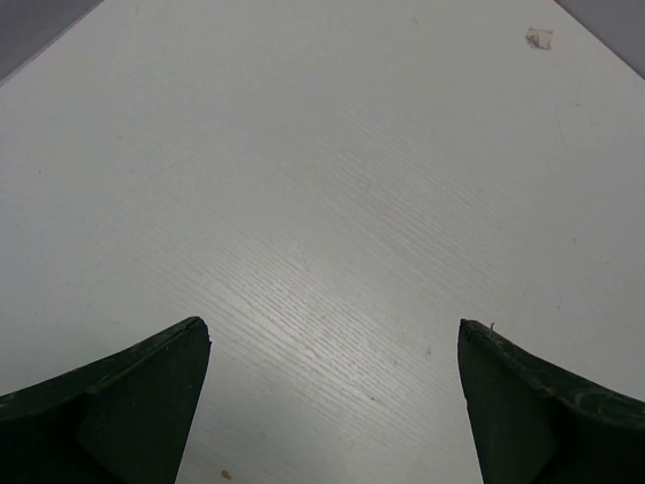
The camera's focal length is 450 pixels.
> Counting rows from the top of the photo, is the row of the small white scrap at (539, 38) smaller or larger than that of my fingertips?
smaller
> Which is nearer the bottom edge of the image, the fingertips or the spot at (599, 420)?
the spot at (599, 420)
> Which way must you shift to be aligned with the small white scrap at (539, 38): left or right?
right
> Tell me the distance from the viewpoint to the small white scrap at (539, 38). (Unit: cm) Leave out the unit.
40.3
